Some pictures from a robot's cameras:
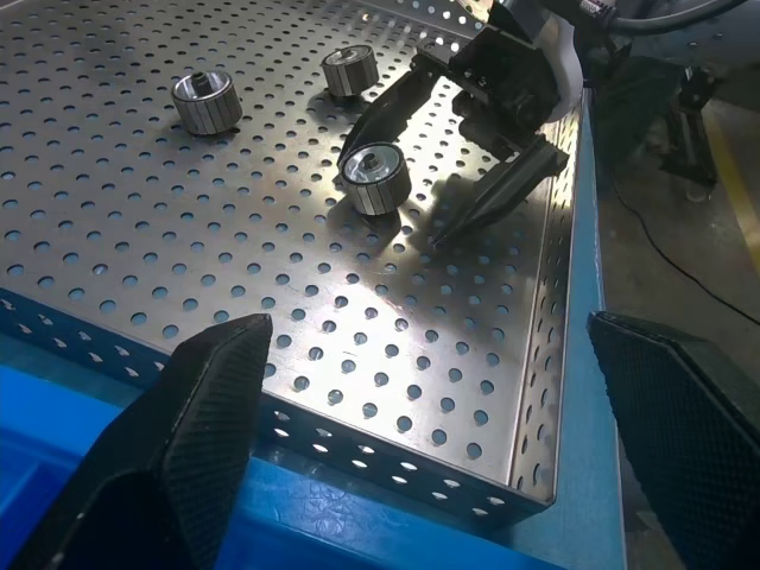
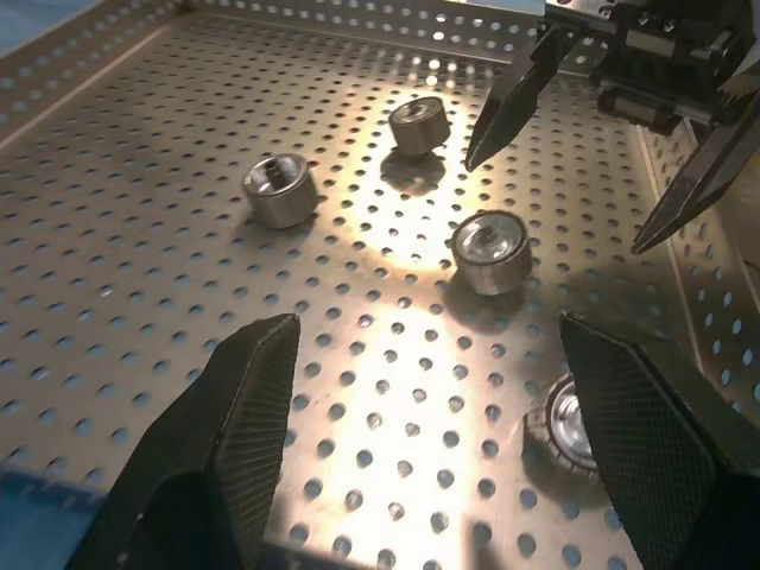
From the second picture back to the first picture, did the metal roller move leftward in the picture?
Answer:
Yes
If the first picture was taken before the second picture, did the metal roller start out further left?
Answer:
Yes
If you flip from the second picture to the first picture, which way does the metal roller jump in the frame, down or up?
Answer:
Up
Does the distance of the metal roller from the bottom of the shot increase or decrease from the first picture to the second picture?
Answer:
Decrease
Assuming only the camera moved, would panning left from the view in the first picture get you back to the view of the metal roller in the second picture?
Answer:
Yes
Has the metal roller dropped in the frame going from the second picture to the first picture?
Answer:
No
